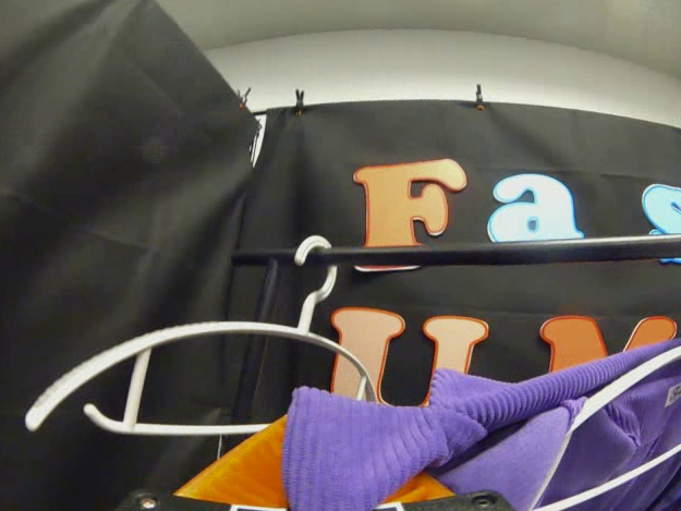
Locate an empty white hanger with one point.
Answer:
(185, 373)

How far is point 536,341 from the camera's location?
2.013 feet

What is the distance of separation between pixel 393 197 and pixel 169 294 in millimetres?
576

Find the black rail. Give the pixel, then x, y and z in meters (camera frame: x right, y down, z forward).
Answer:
[546, 251], at (0.140, -0.003, 0.207)

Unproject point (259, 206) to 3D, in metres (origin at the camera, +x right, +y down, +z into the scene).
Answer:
(-0.225, -0.156, 0.948)

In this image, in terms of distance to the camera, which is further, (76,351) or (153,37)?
(153,37)

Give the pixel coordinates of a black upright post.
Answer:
(258, 340)

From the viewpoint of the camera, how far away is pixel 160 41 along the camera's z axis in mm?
586

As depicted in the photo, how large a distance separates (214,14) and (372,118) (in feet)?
5.635

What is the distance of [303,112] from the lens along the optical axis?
3.427 feet

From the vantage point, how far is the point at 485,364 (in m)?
0.632

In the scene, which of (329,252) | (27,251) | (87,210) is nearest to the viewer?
(329,252)

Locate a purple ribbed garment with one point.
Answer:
[602,442]

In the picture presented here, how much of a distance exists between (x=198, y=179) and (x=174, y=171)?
0.273ft

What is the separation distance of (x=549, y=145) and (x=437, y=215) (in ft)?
1.302

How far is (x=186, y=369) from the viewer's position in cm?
68.0

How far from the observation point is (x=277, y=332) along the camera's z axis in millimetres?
255

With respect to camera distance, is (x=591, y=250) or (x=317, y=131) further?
(x=317, y=131)

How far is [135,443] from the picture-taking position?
50.2 cm

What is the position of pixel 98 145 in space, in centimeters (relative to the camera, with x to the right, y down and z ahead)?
(-42.9, -22.4, 48.5)

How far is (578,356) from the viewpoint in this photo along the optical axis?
56.1 cm
